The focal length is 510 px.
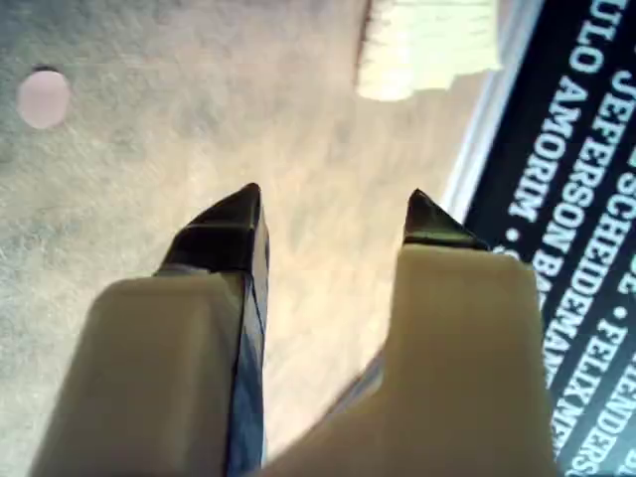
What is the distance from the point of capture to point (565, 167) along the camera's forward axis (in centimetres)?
52.1

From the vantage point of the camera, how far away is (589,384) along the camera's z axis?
0.571 m

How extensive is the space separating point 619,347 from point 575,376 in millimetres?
60

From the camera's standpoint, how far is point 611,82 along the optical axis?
481mm

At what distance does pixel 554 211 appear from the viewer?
53.9 centimetres

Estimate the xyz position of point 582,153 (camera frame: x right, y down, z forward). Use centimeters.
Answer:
(26.0, -10.7, 51.0)

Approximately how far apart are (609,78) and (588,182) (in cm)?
10.2

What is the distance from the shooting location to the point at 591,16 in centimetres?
47.3

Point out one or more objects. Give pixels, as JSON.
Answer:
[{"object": "cloth", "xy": [422, 45]}]

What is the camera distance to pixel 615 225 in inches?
20.23

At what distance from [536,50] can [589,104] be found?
0.250 ft

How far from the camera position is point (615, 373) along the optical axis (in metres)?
0.554

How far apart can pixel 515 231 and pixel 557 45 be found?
194 millimetres

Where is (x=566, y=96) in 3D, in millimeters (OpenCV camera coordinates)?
(241, -162, 503)

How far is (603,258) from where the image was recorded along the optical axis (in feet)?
1.734
